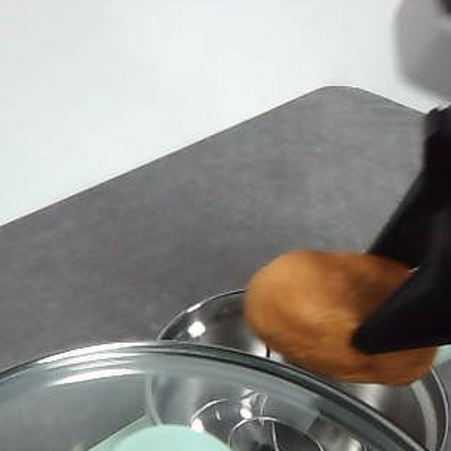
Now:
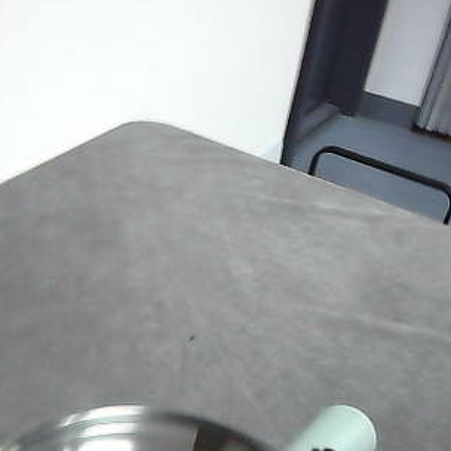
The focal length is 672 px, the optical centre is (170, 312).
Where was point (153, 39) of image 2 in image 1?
[354, 10]
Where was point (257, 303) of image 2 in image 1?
hidden
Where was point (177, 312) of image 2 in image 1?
[345, 247]
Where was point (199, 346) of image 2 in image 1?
hidden
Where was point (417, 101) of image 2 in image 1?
out of view
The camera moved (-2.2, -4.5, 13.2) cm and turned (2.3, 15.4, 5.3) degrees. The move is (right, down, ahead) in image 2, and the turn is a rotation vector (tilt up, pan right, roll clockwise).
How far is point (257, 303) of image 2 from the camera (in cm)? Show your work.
In image 1: hidden, so can't triangulate
Depth by eye ~ 61.1 cm
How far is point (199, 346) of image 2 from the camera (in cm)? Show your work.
In image 1: hidden, so can't triangulate
Depth by eye ~ 55.3 cm
